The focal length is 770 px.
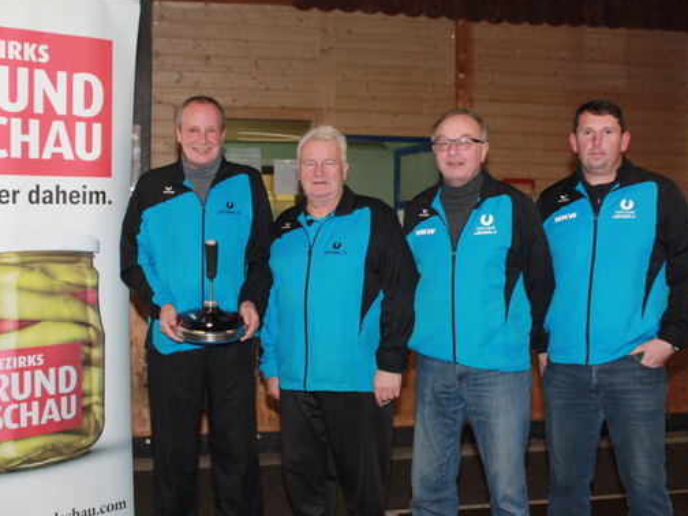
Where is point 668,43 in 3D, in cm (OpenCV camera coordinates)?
(329, -218, 789)

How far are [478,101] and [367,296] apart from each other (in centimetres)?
520

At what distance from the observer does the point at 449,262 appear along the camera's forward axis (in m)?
2.60

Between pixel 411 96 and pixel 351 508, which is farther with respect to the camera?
pixel 411 96

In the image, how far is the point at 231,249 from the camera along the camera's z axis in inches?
114

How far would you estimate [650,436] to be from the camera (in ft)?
8.45

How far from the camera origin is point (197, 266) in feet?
9.27

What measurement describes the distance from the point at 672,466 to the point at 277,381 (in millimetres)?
2955

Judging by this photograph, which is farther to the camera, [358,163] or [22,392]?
[358,163]

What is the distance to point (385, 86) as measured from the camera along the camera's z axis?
723cm

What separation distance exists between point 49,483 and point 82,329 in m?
0.53

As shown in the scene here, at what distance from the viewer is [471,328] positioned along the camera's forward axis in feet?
8.38

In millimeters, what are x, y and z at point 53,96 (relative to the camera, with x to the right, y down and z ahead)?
(-963, -537, 2559)

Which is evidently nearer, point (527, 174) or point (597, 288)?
point (597, 288)

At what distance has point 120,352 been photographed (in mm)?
2779

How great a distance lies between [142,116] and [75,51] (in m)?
4.24

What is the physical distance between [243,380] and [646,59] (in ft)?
21.4

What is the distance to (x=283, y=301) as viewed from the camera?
273 cm

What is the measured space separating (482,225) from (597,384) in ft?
2.17

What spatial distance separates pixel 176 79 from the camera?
6815 mm

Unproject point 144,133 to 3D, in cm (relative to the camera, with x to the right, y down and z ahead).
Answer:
(-175, -109, 674)
